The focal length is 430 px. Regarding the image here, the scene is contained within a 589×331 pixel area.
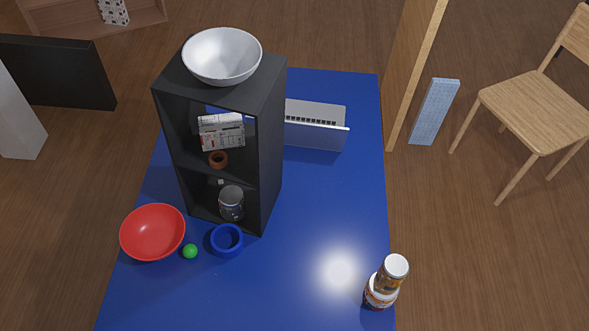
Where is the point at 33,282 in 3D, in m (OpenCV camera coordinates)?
(-1.152, 0.516, 1.903)

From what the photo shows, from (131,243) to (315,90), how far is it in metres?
0.896

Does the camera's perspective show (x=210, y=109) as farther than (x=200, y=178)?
Yes

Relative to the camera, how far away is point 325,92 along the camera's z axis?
67.42 inches

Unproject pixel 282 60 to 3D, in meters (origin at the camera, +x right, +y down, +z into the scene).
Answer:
(-0.028, -0.242, 0.988)

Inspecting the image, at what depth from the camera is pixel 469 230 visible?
7.100 feet

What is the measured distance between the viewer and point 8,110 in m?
2.042

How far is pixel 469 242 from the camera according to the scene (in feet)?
6.971

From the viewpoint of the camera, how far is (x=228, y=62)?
0.969 m

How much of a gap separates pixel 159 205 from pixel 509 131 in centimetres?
214.5

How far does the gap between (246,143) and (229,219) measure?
0.272 m

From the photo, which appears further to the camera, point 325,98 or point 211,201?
point 325,98

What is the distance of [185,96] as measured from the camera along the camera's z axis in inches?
35.64

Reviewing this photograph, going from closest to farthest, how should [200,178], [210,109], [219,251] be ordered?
[219,251] < [200,178] < [210,109]

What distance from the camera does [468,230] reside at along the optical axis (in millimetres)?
2162

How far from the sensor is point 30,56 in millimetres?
2215

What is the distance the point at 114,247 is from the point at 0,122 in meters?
0.811

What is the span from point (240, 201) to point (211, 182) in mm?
196

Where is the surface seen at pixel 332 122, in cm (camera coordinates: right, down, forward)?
(14.1, -16.0, 160.3)

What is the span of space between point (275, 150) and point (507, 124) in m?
1.341

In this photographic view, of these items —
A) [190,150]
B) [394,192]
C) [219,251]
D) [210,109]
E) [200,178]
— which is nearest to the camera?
[190,150]

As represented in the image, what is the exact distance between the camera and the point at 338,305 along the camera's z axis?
1.209 m

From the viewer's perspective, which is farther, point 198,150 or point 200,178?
point 200,178
